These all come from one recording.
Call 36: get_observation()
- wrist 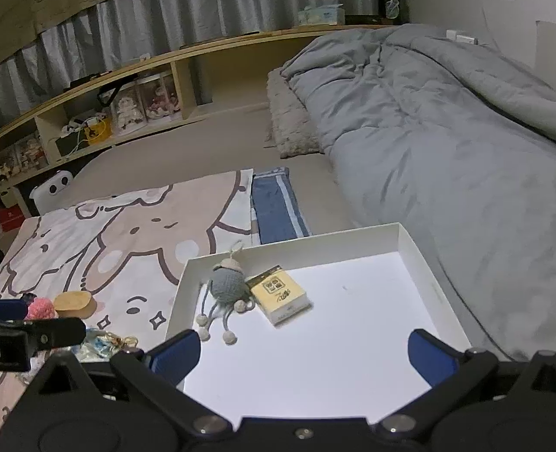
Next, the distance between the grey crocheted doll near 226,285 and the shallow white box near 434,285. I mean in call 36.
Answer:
About 26 cm.
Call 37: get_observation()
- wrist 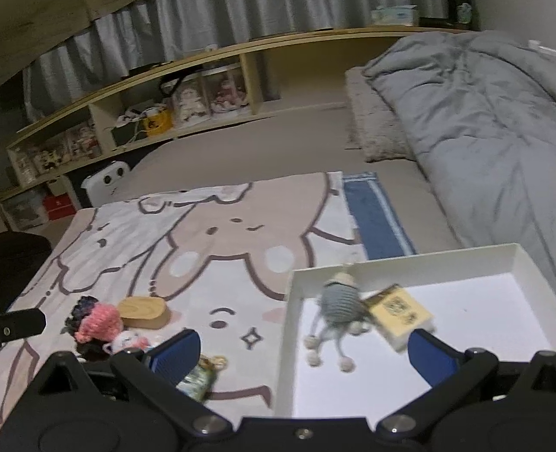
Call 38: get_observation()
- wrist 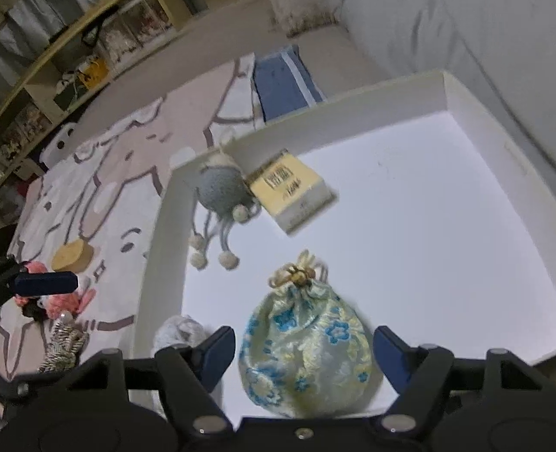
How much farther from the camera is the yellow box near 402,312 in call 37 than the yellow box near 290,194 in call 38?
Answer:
6 cm.
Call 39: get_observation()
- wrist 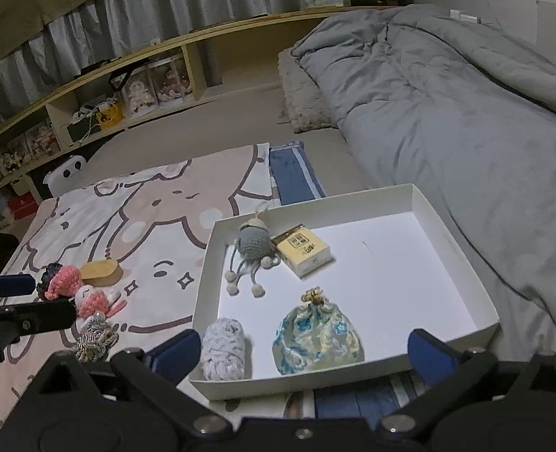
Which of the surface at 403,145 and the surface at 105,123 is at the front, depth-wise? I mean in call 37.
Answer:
The surface at 403,145.
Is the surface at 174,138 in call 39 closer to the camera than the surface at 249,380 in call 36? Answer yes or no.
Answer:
No.
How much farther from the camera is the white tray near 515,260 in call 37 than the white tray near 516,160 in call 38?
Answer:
17 cm.
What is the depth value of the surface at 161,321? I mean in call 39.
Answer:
About 42 cm.
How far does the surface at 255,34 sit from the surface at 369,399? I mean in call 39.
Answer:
About 148 cm.
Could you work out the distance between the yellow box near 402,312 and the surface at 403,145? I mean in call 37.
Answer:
About 56 cm.
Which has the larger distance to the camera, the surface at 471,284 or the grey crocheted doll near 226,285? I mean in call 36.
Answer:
The grey crocheted doll near 226,285.
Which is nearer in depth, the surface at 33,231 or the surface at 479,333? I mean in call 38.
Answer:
The surface at 479,333.
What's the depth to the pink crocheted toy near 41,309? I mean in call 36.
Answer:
About 38 cm.
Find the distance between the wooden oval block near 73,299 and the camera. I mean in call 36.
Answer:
About 46 cm.
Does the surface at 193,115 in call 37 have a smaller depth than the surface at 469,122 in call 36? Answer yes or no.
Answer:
No.
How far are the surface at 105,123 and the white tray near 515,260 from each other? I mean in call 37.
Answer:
About 155 cm.
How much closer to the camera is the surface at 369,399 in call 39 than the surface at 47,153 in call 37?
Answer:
114 cm.
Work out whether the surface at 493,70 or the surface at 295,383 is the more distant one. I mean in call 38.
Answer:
The surface at 493,70.
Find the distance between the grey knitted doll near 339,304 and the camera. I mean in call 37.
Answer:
About 35 cm.
